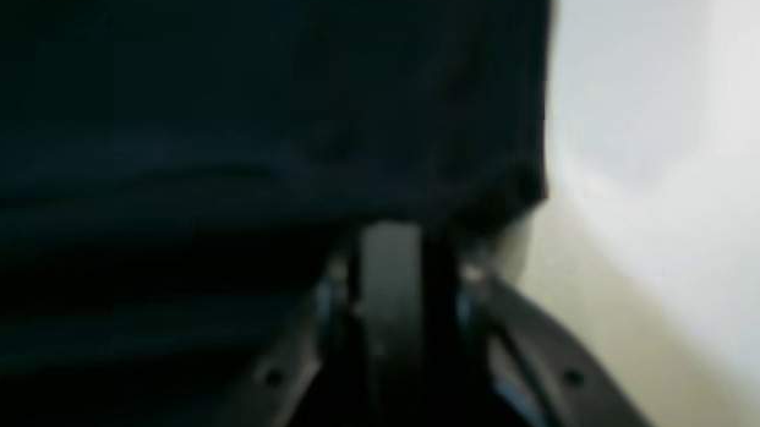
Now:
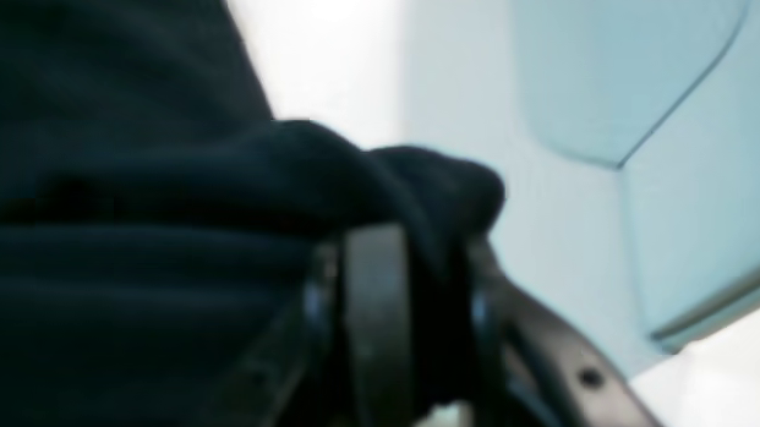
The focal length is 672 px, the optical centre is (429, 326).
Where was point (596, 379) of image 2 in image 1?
on the gripper
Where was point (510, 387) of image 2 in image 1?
on the gripper
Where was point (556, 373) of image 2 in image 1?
on the gripper
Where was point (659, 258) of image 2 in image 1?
out of view
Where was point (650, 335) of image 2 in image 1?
out of view
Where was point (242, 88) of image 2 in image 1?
out of view
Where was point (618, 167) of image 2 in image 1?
out of view
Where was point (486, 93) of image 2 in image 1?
out of view
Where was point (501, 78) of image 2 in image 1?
out of view
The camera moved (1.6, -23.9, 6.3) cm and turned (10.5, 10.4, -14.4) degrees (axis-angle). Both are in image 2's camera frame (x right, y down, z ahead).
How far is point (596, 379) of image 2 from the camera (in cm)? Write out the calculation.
Match in image 1: it moves with the camera, so can't triangulate
Estimated depth ≈ 8.2 cm
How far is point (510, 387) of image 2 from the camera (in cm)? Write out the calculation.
Match in image 1: it moves with the camera, so can't triangulate
Estimated depth ≈ 8.7 cm
